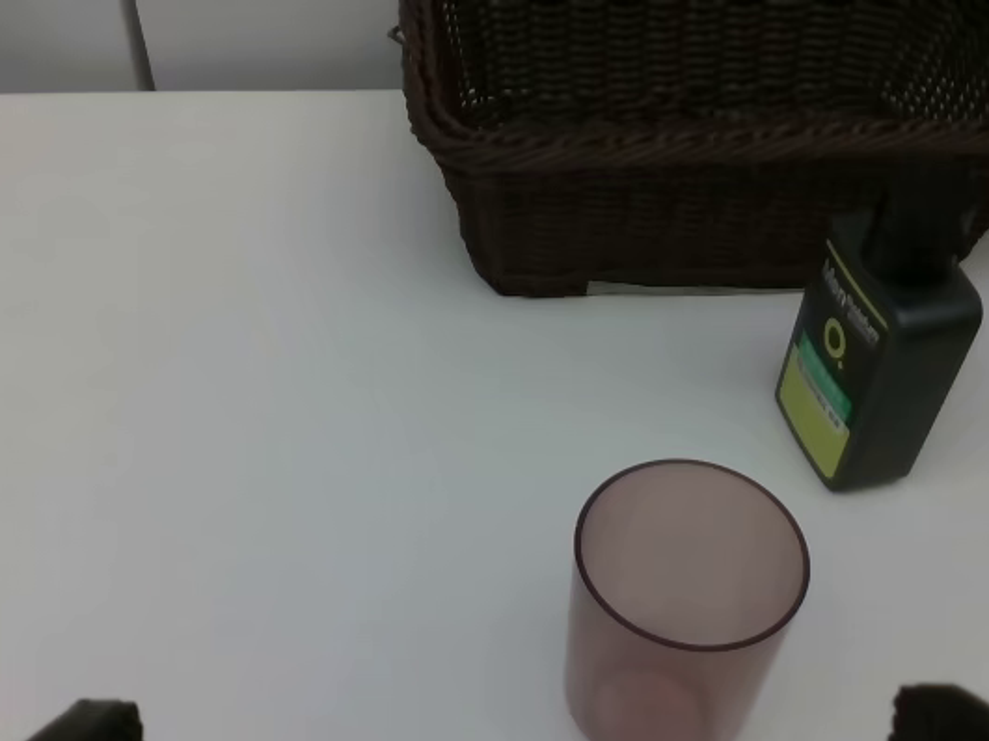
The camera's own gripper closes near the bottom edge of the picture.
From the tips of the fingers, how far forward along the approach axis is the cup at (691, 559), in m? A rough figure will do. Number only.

0.23

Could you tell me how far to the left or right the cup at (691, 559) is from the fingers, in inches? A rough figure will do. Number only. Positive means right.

+3

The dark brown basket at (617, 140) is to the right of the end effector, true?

yes

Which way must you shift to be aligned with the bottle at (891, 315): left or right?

right

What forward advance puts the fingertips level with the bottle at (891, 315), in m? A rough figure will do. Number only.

0.28

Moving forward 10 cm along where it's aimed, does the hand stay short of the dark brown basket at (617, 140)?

yes

